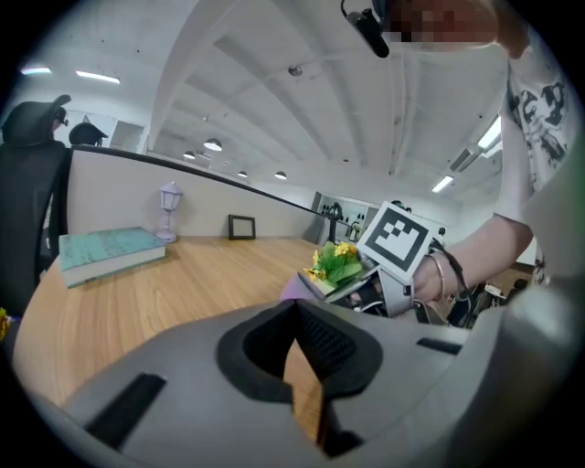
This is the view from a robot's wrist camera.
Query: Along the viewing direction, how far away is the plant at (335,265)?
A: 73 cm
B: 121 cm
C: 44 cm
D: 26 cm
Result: D
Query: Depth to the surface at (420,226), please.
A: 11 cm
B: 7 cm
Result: A
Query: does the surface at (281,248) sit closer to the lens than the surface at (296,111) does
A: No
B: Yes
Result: B
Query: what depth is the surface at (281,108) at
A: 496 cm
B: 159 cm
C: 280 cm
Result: C
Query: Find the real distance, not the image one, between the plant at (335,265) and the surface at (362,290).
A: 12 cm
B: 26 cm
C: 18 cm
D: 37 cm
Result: A
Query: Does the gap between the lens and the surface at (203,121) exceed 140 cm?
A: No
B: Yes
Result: B
